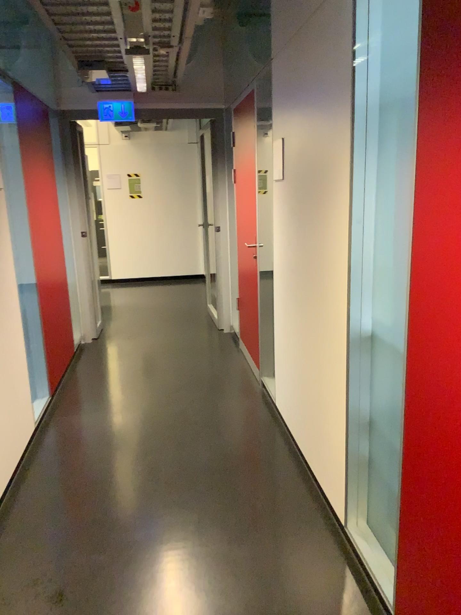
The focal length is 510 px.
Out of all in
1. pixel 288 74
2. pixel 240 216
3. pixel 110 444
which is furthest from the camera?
pixel 240 216

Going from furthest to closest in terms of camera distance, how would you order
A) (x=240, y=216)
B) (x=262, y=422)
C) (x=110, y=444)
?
(x=240, y=216) → (x=262, y=422) → (x=110, y=444)

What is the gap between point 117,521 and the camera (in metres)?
2.31

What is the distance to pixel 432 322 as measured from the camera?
4.39 feet

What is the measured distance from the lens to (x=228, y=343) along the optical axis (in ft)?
16.0

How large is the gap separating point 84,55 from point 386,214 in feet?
8.22

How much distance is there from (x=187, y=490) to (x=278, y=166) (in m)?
1.92

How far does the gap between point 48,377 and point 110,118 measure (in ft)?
8.02

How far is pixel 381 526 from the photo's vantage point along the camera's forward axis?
2.07m

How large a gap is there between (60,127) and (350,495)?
3563mm

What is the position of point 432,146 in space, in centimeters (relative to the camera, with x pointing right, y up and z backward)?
(50, 38, -125)

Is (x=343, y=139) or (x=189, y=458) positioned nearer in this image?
(x=343, y=139)

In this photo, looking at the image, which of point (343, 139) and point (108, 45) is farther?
point (108, 45)

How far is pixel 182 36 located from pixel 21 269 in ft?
5.42

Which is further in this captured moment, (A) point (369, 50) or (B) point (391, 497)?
(B) point (391, 497)

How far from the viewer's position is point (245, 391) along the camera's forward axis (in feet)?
12.2

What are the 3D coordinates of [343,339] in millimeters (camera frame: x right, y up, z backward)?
(440, -147, -1973)

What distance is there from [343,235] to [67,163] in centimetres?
319

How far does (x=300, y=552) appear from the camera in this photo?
2.08 meters

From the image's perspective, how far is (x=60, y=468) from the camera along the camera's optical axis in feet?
9.04

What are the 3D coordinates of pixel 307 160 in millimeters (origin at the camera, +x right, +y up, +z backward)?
(353, 634, -2318)

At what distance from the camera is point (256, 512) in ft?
7.67

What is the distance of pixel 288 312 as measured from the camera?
10.5 ft
